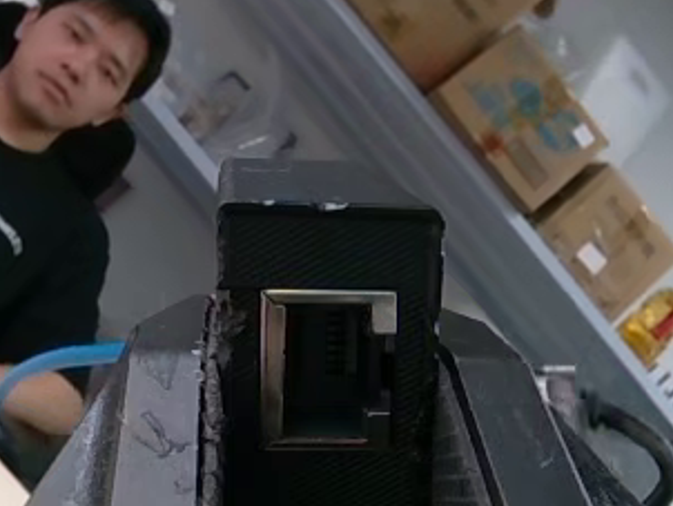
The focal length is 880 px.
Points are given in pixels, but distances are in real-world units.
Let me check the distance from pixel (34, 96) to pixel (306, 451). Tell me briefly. About 110.5 cm.
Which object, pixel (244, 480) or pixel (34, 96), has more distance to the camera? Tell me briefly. I think pixel (34, 96).
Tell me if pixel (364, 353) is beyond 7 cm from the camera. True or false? true
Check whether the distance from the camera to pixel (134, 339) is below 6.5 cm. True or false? false
